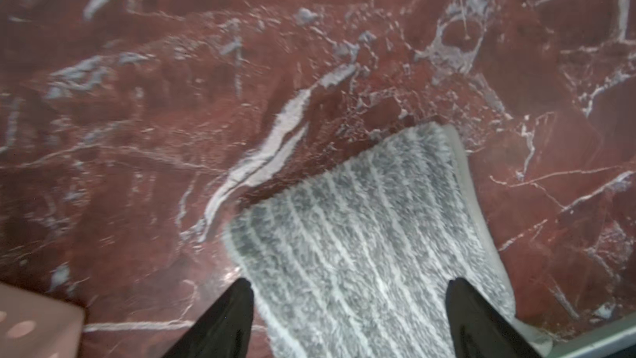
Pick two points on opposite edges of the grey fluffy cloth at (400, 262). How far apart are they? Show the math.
Physical span: about 12.6 cm
Endpoints: (264, 318), (486, 227)
Span in the image = sqrt((486 - 264)^2 + (318 - 227)^2) = 240 px
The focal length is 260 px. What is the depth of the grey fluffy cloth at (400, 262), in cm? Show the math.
Distance = focal length * physical span / span in the image = 260 * 12.6 / 240 = 13.7 cm
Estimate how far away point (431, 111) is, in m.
0.145
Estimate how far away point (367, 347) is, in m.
0.151
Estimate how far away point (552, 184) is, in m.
0.153
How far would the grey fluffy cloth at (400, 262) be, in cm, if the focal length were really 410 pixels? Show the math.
Distance = focal length * physical span / span in the image = 410 * 12.6 / 240 = 21.5 cm
